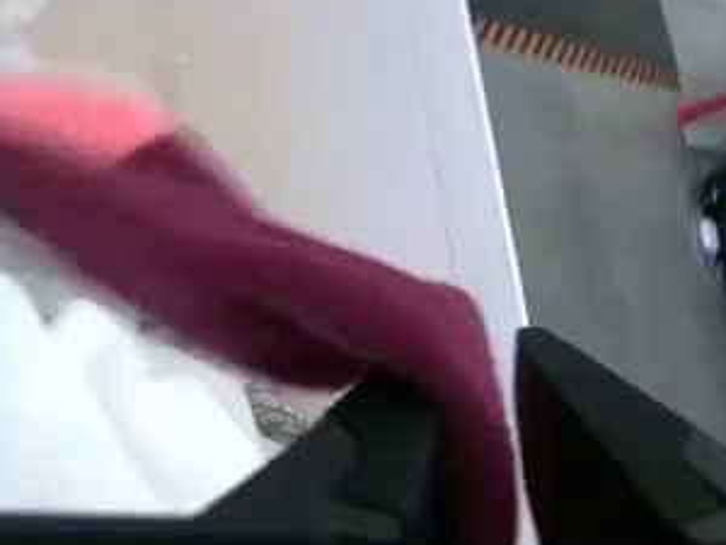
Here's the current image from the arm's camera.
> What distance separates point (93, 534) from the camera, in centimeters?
Around 3.7 centimeters
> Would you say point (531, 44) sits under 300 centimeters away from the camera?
Yes
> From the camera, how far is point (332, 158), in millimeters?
Around 374 millimeters
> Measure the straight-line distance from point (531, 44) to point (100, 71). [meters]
Around 1.881 meters
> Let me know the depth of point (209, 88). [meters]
Around 0.430 meters
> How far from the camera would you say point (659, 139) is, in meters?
Around 2.572 meters
